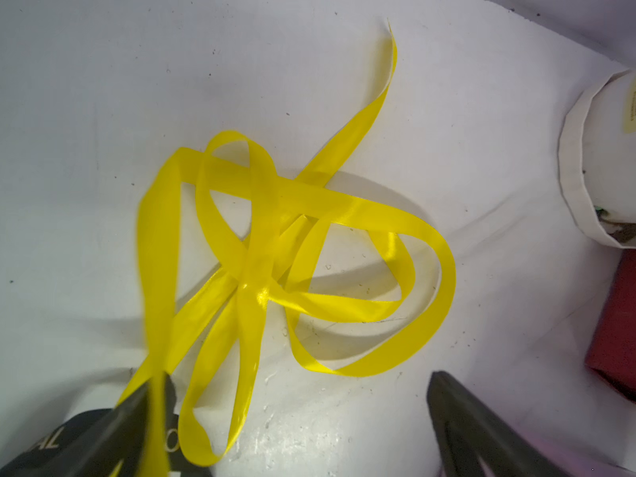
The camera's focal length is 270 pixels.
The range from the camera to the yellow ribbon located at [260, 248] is 180 mm.
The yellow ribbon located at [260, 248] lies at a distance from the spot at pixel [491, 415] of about 141 mm.
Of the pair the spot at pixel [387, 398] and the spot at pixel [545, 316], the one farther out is the spot at pixel [545, 316].
